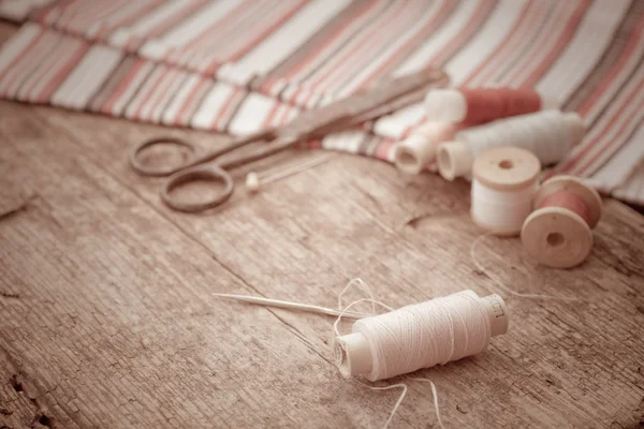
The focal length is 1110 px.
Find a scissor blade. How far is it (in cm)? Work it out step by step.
Position in the image: (363, 105)
Edges: (279, 135), (444, 73)
Size in pixels = sqrt((444 - 279)^2 + (135 - 73)^2) = 176 px
True size: about 8.8 cm
Distance = focal length * true size / size in pixels = 1110 * 8.8 / 176 = 55.5 cm
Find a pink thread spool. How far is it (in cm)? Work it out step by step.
Position in the image: (481, 104)
Edges: (425, 106), (550, 103)
Size in pixels = sqrt((550 - 425)^2 + (106 - 103)^2) = 125 px
True size: about 5.9 cm
Distance = focal length * true size / size in pixels = 1110 * 5.9 / 125 = 52.4 cm
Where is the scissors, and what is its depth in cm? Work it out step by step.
Position in the image: (283, 135)
Edges: (140, 174), (447, 75)
Size in pixels = sqrt((447 - 140)^2 + (174 - 75)^2) = 323 px
True size: about 16.0 cm
Distance = focal length * true size / size in pixels = 1110 * 16.0 / 323 = 55.0 cm
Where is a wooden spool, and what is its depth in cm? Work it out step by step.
Position in the image: (561, 224)
Edges: (546, 265), (579, 179)
Size in pixels = sqrt((579 - 546)^2 + (265 - 179)^2) = 92 px
True size: about 3.9 cm
Distance = focal length * true size / size in pixels = 1110 * 3.9 / 92 = 47.1 cm
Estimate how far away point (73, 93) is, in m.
0.60
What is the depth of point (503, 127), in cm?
52.4
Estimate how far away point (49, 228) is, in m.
0.51
